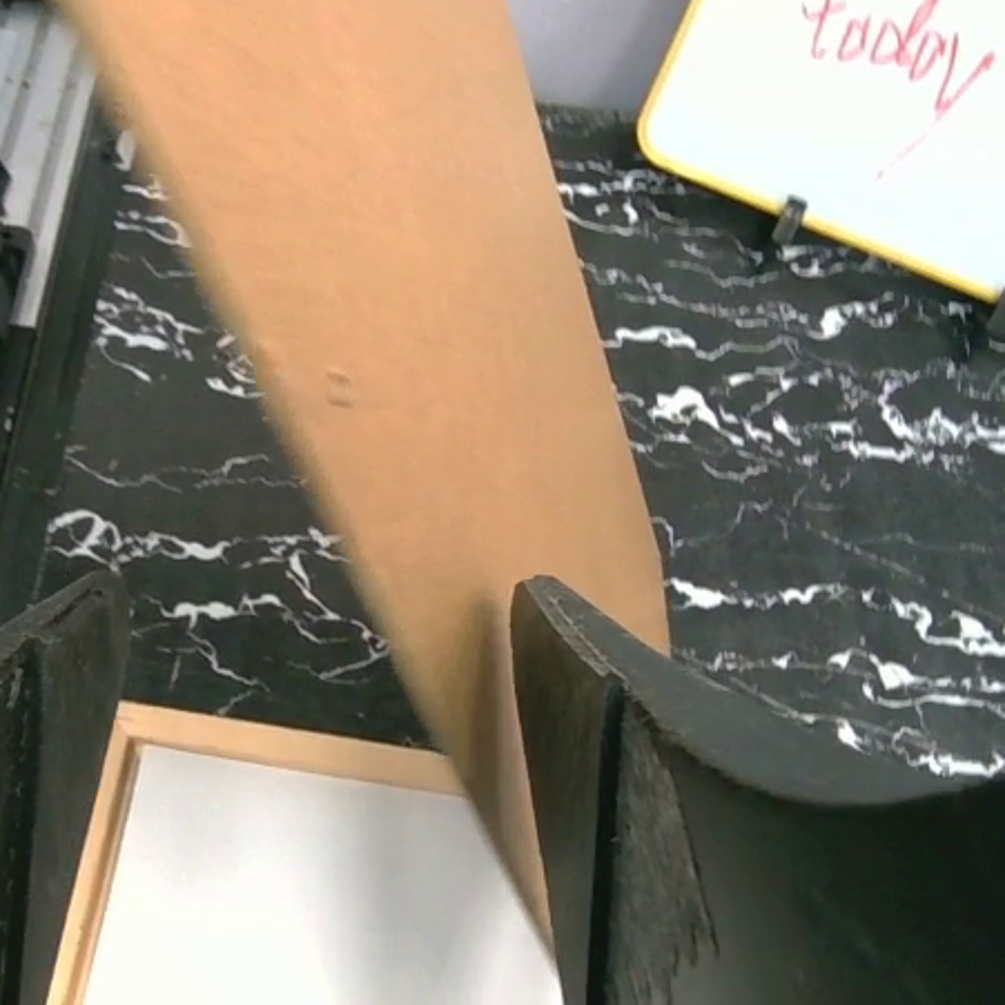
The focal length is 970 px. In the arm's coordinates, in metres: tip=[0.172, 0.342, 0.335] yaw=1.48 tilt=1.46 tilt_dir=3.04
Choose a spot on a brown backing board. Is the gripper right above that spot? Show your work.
Brown backing board: pixel (313, 74)
Spot straight below the gripper: (314, 594)
Offset right in the image ≈ -0.006 m
Offset up in the image ≈ 0.050 m
Image right, in the arm's axes = (cos(yaw), sin(yaw)) = (cos(1.48), sin(1.48)) = (0.091, 0.996)
Image up, in the arm's axes = (-sin(yaw), cos(yaw)) = (-0.996, 0.091)
Move = offset right × image right + offset up × image up = -0.006 × (0.091, 0.996) + 0.050 × (-0.996, 0.091) = (-0.050, -0.001) m
Target = tip + move = (0.172, 0.342) + (-0.050, -0.001) = (0.122, 0.341) m
Length of the move = √((-0.050)² + (-0.001)²) = 0.050 m
Lined up (within 0.02 m)? 0.050 ≥ 0.02, so no
